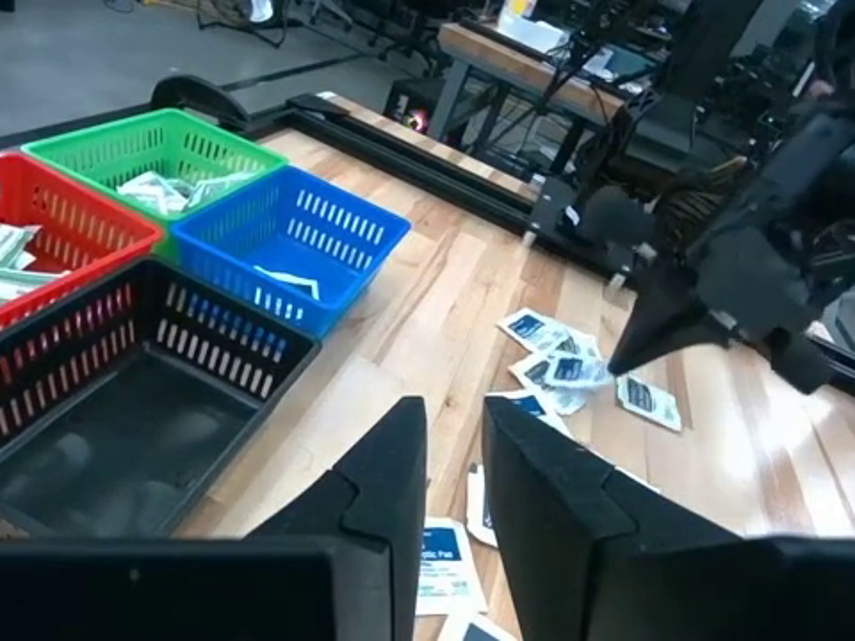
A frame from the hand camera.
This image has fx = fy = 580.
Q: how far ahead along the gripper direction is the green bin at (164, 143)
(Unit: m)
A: 0.393 metres.
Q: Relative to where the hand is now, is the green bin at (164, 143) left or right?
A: Left.
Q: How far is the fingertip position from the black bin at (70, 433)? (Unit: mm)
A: 236 millimetres.
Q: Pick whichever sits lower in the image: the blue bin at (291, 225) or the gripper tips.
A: The gripper tips.
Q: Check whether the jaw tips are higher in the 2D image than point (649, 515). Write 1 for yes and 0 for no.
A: 1.
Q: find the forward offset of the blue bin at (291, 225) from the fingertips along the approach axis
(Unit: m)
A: 0.372 metres.
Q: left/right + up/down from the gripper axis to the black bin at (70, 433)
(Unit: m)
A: 0.169 metres to the left, 0.085 metres down.
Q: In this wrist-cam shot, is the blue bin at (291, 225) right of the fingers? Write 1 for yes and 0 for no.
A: 0
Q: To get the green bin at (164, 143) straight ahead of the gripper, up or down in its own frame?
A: Up.
